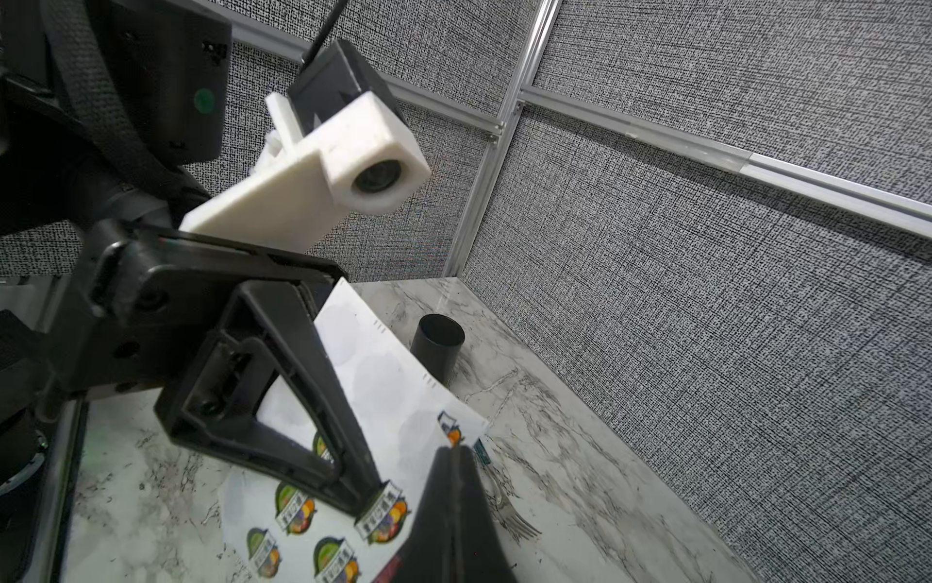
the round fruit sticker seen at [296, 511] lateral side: Left
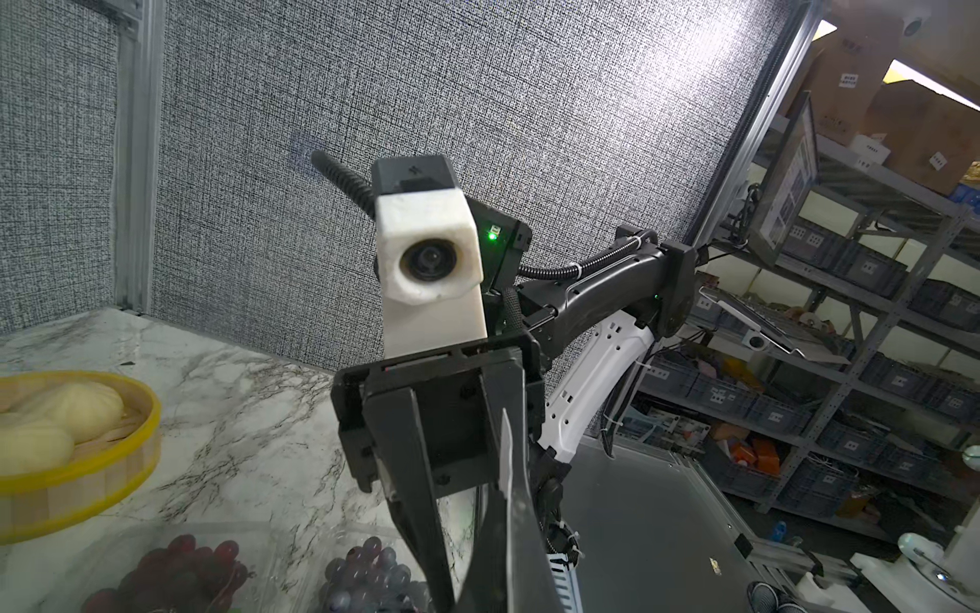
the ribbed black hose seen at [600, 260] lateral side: Right
